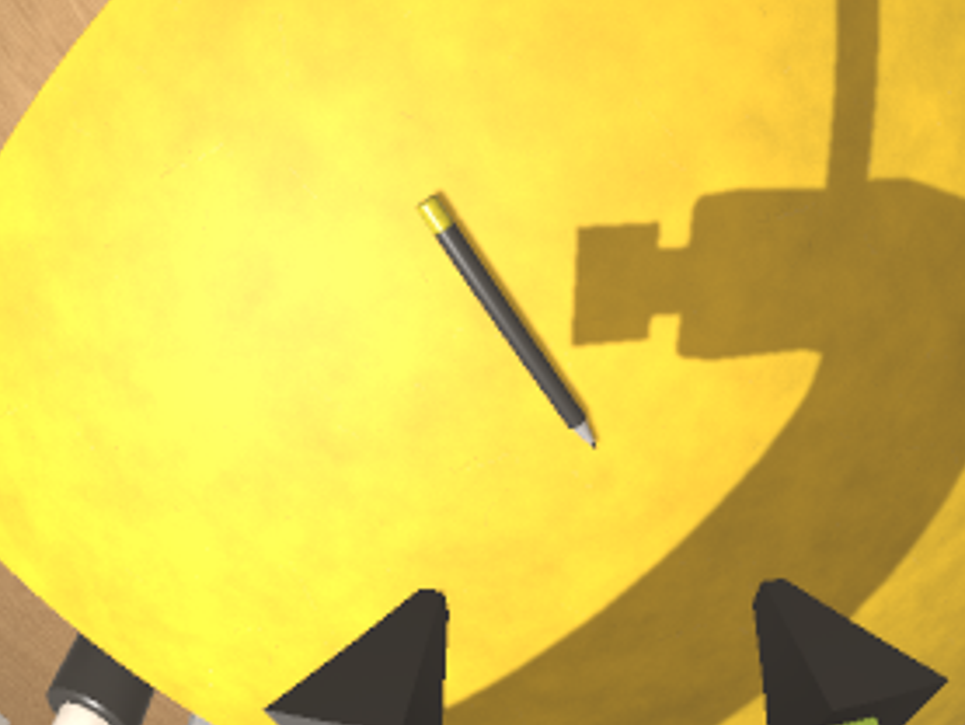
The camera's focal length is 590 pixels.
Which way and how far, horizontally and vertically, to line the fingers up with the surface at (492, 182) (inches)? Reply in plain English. 1.5 inches left and 1.9 inches up, roughly.
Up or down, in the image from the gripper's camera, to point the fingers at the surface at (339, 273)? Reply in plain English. The answer is up.
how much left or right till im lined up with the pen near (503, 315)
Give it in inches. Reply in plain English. For the pen near (503, 315): 1.4 inches left.
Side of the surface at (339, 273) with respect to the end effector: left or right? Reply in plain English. For the surface at (339, 273), it's left.
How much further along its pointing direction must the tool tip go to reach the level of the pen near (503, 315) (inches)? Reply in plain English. Around 5.9 inches to go.
